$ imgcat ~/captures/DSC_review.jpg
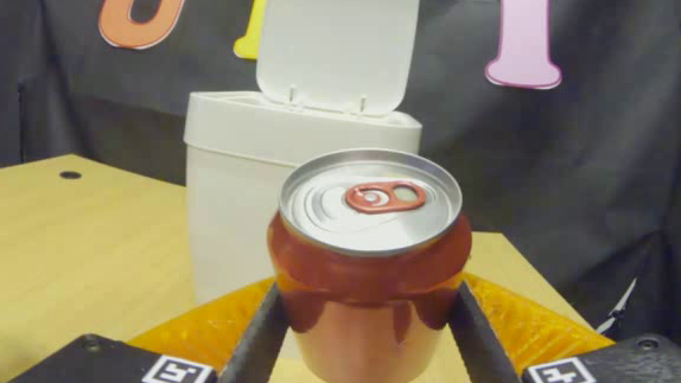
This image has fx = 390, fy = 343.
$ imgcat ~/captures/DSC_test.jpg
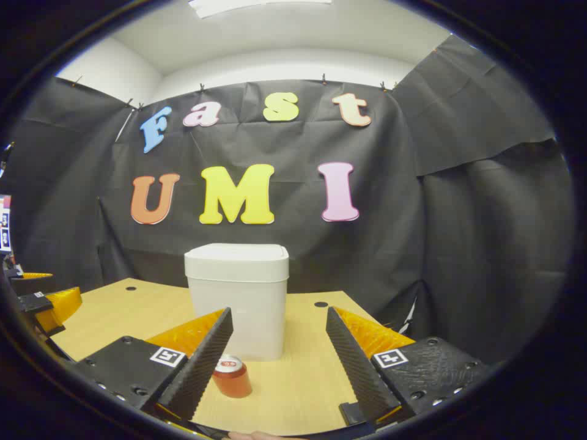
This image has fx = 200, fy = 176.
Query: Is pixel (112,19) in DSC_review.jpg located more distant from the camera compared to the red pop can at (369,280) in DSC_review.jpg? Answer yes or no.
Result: Yes
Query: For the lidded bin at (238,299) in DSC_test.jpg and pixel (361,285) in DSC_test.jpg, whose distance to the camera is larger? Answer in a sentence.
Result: Pixel (361,285) in DSC_test.jpg is further.
